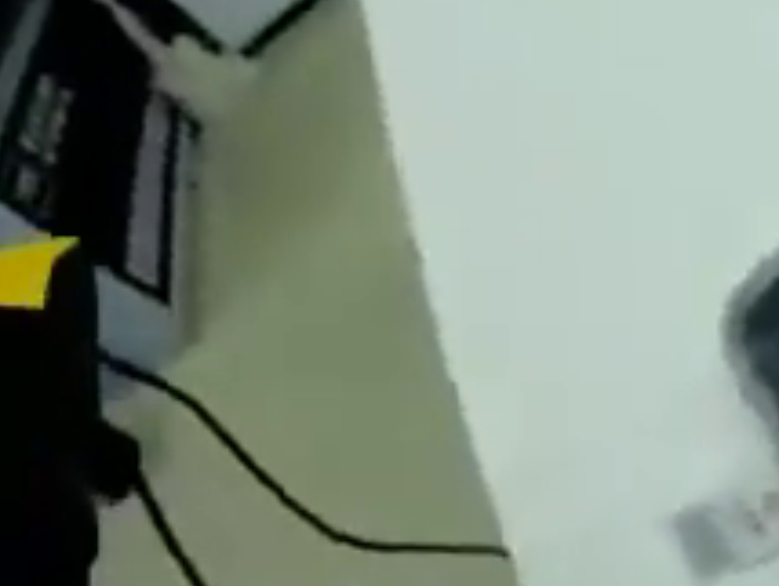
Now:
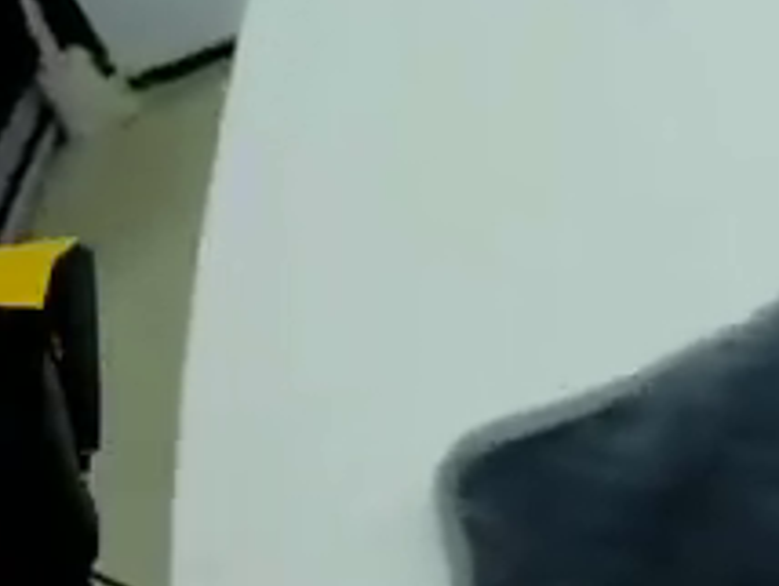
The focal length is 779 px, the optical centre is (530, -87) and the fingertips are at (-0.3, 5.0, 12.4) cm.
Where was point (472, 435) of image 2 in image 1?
[741, 286]
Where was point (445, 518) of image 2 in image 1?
[740, 371]
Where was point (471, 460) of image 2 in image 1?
[747, 309]
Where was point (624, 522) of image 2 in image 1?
out of view
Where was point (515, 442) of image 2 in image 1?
out of view
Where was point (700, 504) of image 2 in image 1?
out of view
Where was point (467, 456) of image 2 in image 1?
[743, 306]
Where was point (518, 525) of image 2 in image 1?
out of view
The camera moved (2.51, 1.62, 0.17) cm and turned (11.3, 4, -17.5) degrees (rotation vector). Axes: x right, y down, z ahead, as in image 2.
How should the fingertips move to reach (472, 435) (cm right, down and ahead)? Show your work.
In image 1: (741, 286)
Lens distortion: too large to triangulate
Depth ≈ 21.3 cm
Right of the camera ≈ -1.9 cm
Down from the camera ≈ 17.1 cm
Offset = (right, down, depth) − fingertips = (-1.9, 17.1, 21.3) − (-0.3, 5.0, 12.4) = (-1.6, 12.1, 8.9) cm
Would closing now pinch that exact spot? no
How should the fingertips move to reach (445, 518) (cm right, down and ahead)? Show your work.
In image 1: (740, 371)
Lens distortion: too large to triangulate
Depth ≈ 18.6 cm
Right of the camera ≈ -2.6 cm
Down from the camera ≈ 18.8 cm
Offset = (right, down, depth) − fingertips = (-2.6, 18.8, 18.6) − (-0.3, 5.0, 12.4) = (-2.3, 13.8, 6.2) cm
Would closing now pinch that exact spot? no
